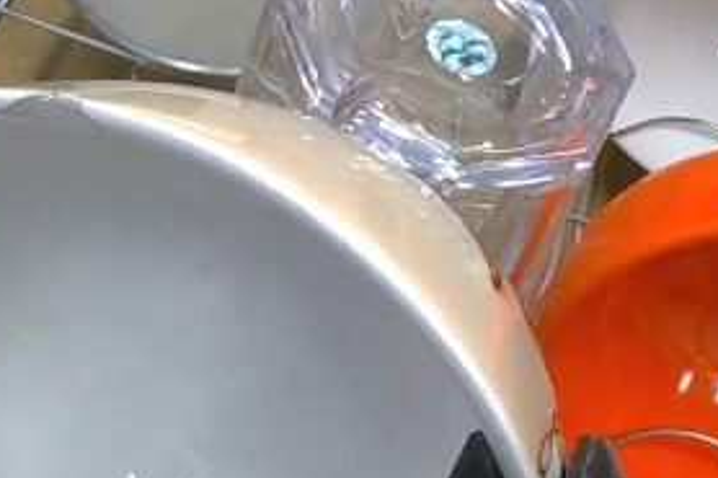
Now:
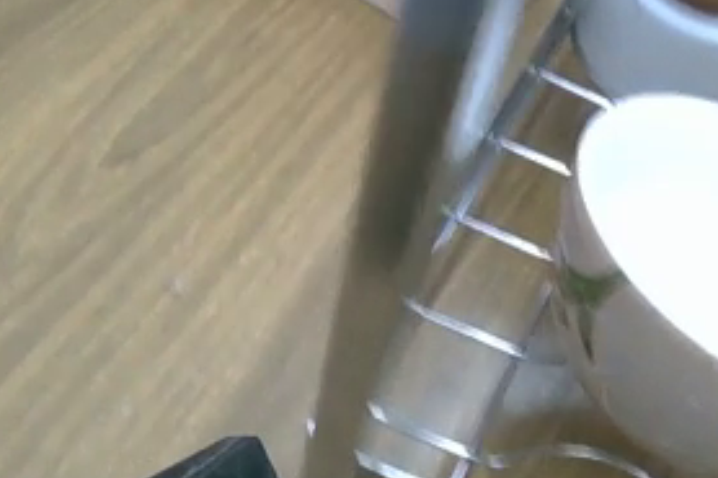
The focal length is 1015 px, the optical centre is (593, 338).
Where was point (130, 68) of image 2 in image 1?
out of view
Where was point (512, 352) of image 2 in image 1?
hidden
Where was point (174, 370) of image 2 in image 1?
out of view
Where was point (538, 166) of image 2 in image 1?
hidden
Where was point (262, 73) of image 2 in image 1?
out of view
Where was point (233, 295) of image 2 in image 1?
out of view
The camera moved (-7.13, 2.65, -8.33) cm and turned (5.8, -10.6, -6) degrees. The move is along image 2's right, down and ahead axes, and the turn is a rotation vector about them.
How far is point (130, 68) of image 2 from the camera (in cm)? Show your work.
Same point in image 1: out of view, so can't triangulate
Estimated depth ~ 37.3 cm
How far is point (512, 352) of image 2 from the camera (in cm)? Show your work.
Same point in image 1: hidden, so can't triangulate
Estimated depth ~ 35.7 cm
